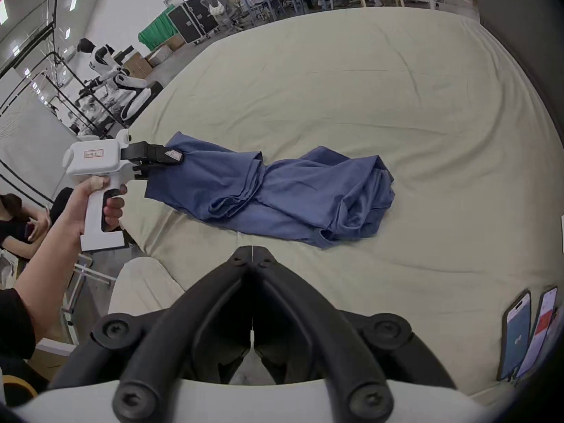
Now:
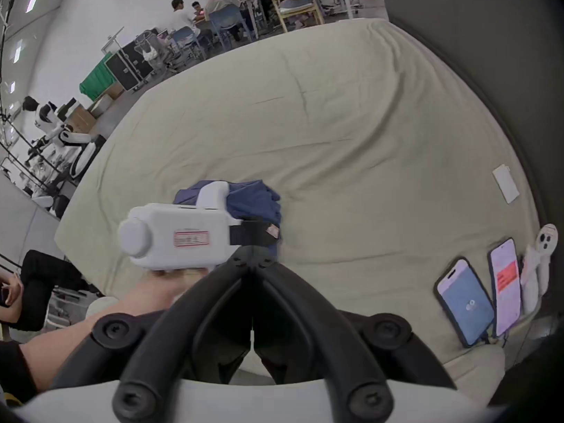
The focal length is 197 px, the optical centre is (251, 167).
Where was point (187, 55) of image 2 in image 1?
[255, 15]
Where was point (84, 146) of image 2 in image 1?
[138, 90]
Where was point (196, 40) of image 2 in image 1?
[267, 0]
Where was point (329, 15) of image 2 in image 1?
[409, 1]
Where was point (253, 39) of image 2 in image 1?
[328, 9]
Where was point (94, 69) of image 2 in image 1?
[155, 20]
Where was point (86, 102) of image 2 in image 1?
[144, 51]
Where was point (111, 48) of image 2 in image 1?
[174, 1]
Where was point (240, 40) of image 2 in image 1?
[314, 8]
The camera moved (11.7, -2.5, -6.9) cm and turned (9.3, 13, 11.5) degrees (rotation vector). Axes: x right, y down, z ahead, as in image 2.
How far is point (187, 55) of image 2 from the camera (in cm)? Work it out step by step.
Match in image 1: (255, 15)
Lens distortion: too large to triangulate
Depth by eye ≈ 412.1 cm
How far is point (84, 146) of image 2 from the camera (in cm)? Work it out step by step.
Match in image 1: (138, 90)
Lens distortion: too large to triangulate
Depth by eye ≈ 214.9 cm
